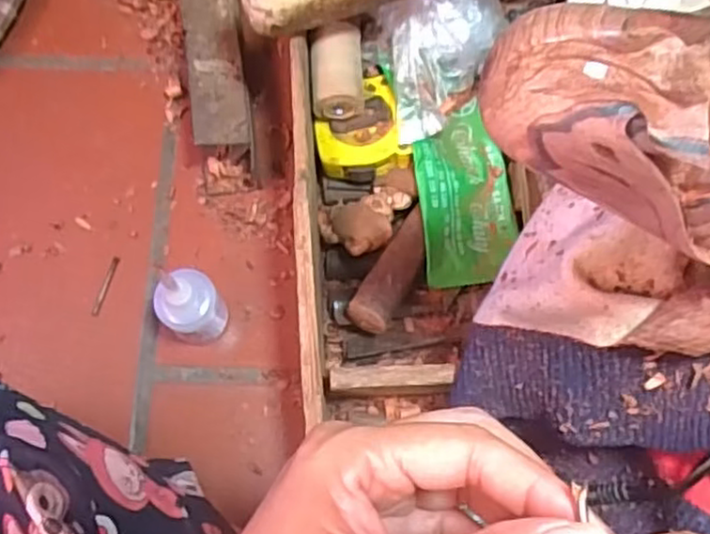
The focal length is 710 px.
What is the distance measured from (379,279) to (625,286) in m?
0.137

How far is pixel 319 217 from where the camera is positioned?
43.1cm

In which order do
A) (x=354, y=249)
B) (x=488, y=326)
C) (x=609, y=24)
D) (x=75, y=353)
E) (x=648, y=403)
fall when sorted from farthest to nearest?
(x=75, y=353), (x=354, y=249), (x=488, y=326), (x=648, y=403), (x=609, y=24)

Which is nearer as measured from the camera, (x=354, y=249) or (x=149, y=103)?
(x=354, y=249)

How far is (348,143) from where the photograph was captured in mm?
416

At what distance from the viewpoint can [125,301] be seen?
0.456m

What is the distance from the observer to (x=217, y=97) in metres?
0.441

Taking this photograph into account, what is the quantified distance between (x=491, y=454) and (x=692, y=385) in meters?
0.133

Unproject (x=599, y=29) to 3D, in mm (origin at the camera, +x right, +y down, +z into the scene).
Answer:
(60, -59, 176)

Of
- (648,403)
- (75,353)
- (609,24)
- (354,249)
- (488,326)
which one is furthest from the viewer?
(75,353)

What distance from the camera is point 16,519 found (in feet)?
0.891

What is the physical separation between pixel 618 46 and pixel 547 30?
0.70 inches

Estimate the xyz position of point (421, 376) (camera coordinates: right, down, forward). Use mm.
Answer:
(33, 54, 350)

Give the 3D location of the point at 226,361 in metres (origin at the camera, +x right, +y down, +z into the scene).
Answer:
(-0.081, 0.060, 0.451)

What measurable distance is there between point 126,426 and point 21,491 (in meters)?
0.166

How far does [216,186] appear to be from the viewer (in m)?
0.472

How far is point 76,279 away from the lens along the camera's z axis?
1.512 ft

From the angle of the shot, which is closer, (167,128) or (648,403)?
(648,403)

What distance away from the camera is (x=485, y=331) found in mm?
329

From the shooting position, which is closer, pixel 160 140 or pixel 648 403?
pixel 648 403

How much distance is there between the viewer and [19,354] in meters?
0.448

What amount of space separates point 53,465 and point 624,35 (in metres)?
0.255

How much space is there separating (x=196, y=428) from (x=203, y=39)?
242 mm
